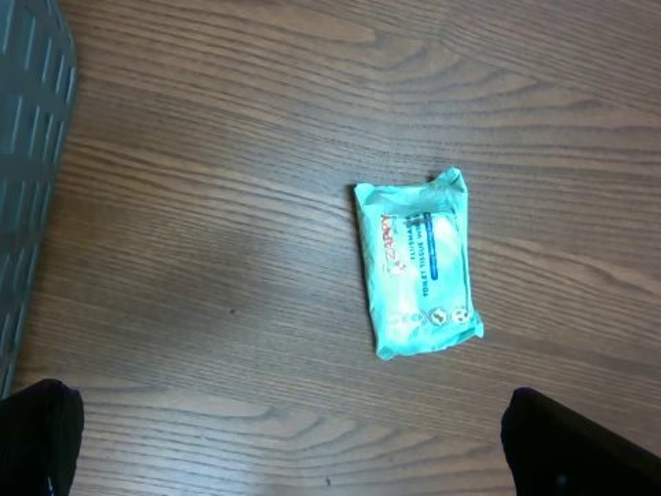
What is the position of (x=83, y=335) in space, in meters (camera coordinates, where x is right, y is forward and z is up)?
(-0.175, 0.299, -0.062)

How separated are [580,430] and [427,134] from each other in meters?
0.28

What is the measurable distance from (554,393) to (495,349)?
66 millimetres

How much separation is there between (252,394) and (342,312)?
0.09 metres

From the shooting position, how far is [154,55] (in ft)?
0.96

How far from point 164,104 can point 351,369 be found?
0.23m

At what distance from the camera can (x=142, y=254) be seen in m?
0.30

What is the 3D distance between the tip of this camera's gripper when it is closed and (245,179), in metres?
0.24

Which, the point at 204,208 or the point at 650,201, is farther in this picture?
the point at 650,201

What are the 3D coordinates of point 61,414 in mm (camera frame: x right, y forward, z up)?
(-57, 88, -35)

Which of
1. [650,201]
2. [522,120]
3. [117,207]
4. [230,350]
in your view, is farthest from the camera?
[650,201]

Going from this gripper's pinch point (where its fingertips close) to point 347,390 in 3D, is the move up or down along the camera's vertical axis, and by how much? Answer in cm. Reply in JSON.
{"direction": "down", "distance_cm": 7.4}

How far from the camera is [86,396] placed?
11.93 inches

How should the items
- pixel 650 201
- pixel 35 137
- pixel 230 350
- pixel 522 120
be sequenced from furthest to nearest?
pixel 650 201 → pixel 522 120 → pixel 230 350 → pixel 35 137

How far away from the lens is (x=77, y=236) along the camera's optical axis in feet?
0.96

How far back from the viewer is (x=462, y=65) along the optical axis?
338 millimetres

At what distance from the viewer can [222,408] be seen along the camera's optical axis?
32.4 cm

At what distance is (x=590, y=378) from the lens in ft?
1.26

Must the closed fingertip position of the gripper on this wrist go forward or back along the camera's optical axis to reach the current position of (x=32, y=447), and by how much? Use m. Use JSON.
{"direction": "back", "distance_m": 0.017}

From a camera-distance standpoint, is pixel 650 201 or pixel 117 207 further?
pixel 650 201

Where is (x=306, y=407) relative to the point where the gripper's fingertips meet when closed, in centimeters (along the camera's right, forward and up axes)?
(-0.9, 24.2, -8.6)

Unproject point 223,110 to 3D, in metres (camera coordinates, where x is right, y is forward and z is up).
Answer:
(-0.075, 0.306, 0.095)

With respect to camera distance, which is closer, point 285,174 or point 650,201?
point 285,174

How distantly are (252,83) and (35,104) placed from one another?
14.4cm

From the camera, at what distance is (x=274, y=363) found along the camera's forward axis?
329 mm

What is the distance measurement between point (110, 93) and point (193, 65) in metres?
0.06

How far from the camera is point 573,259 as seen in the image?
0.37 m
